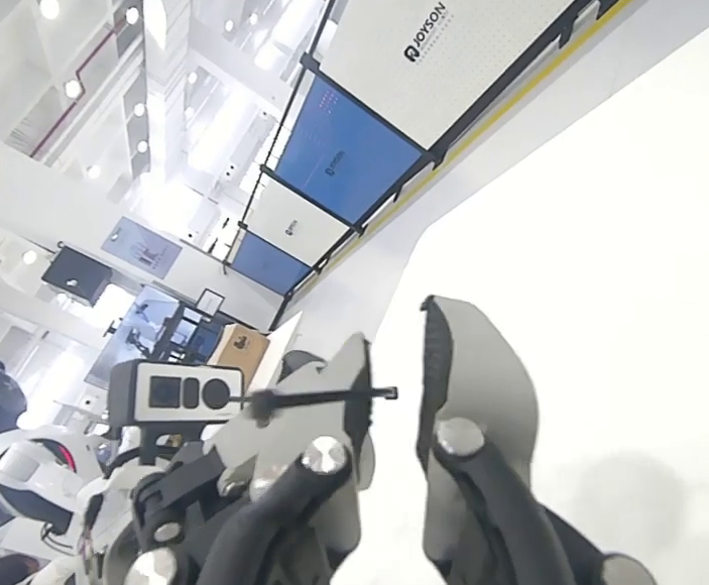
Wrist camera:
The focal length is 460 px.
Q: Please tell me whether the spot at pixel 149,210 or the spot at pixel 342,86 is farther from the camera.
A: The spot at pixel 149,210.
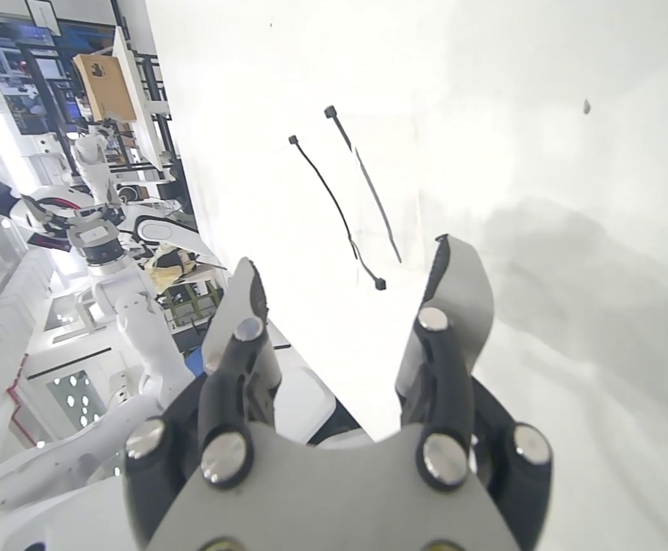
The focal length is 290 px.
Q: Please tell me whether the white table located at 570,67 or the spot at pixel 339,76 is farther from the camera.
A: The spot at pixel 339,76.
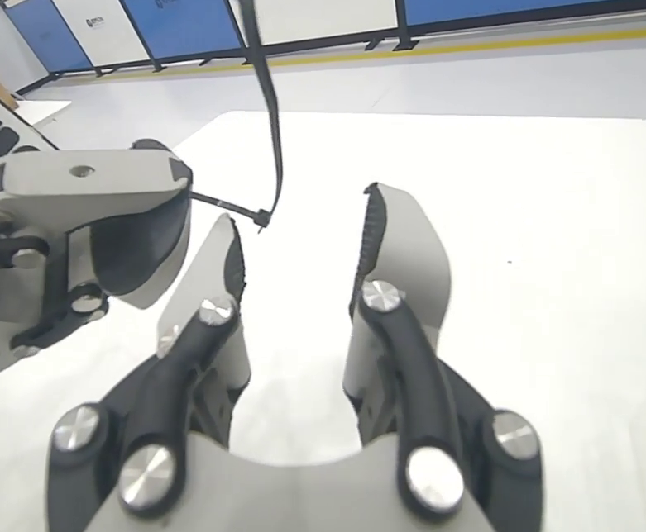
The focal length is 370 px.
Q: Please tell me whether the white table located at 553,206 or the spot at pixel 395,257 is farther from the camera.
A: The white table located at 553,206.
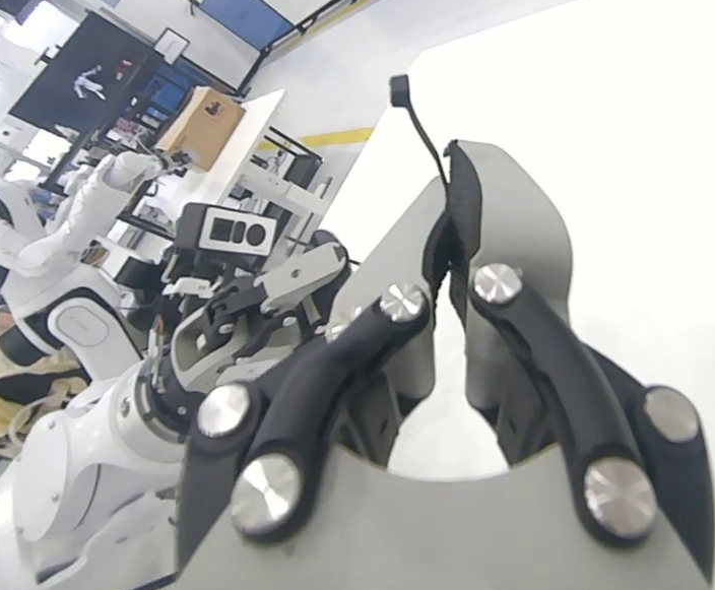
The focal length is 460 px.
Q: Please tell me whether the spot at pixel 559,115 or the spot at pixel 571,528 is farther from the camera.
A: The spot at pixel 559,115.
